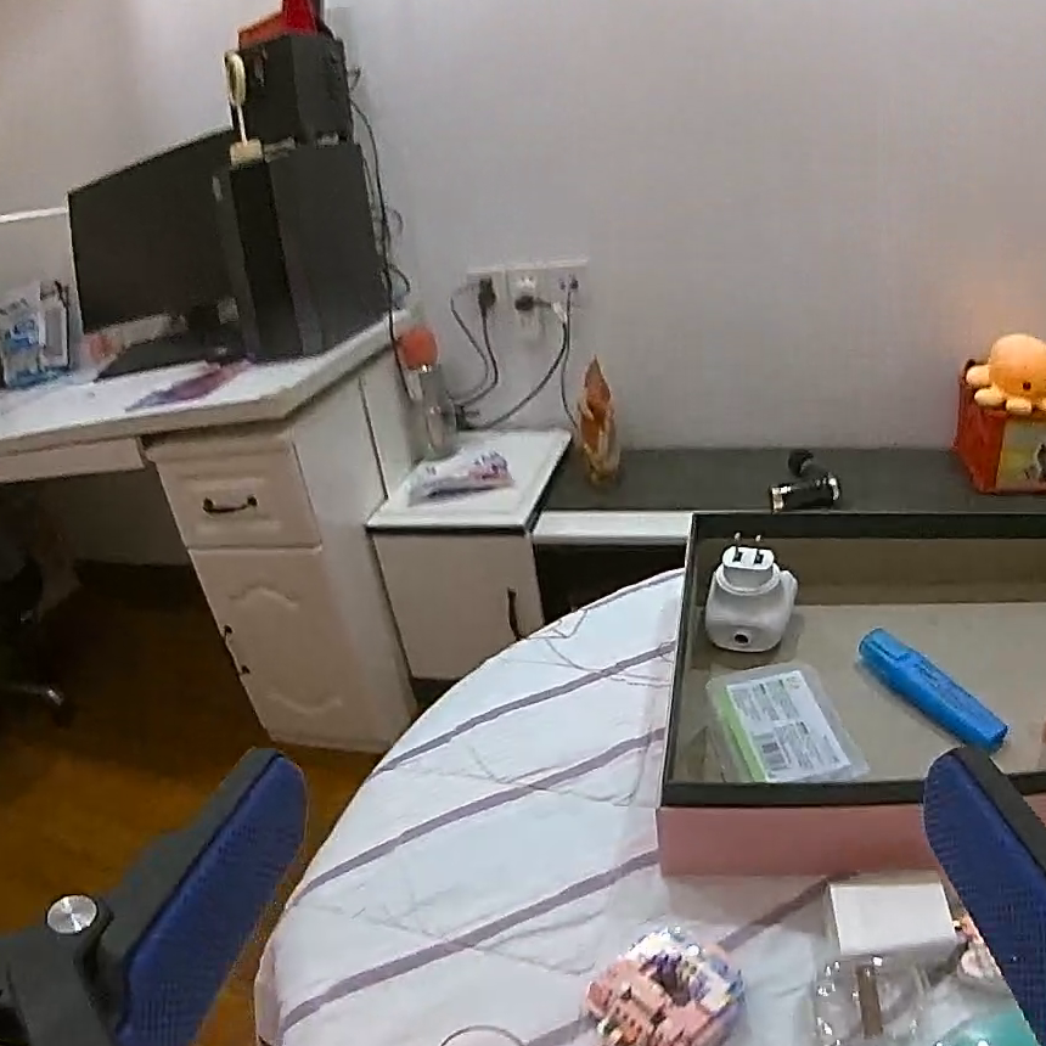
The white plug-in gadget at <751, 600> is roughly 2.0 in across.
